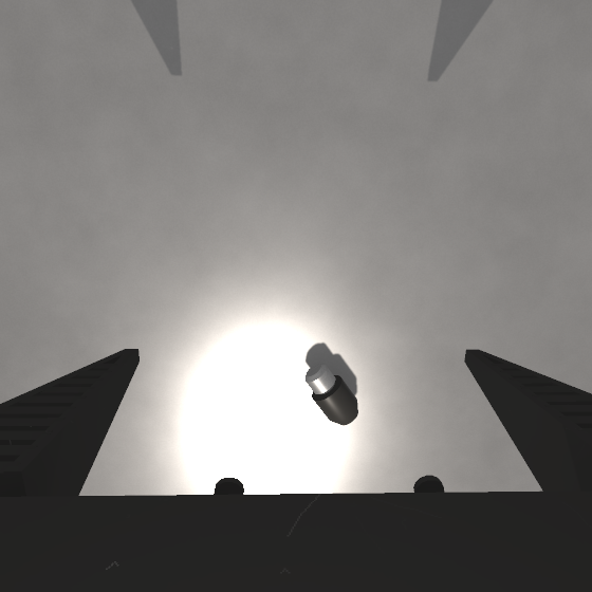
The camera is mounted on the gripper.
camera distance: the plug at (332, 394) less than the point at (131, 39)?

Nope.

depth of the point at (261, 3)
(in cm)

Approximately 22.4 cm.

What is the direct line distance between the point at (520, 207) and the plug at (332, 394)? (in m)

Approximately 0.145 m.

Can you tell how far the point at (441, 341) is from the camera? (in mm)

Approximately 284 mm.

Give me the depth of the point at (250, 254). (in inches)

Approximately 10.3 in.

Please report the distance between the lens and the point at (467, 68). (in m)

Approximately 0.236 m.

